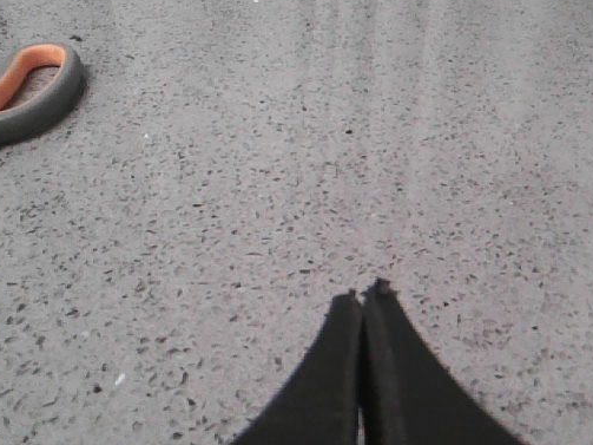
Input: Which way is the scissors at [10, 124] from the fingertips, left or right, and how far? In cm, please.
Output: 13.7 to the left
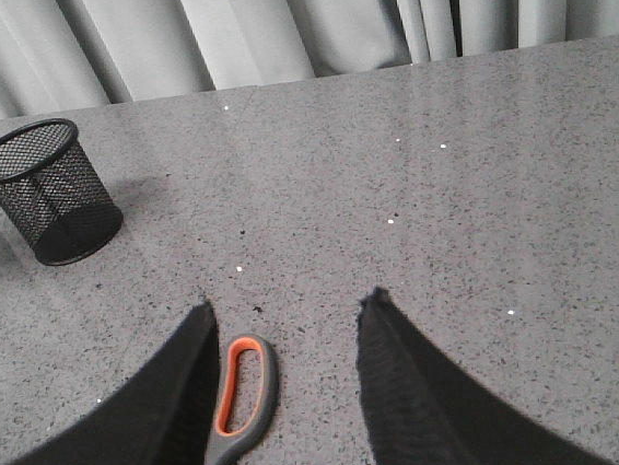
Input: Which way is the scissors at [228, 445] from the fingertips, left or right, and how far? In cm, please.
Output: 3.3 to the left
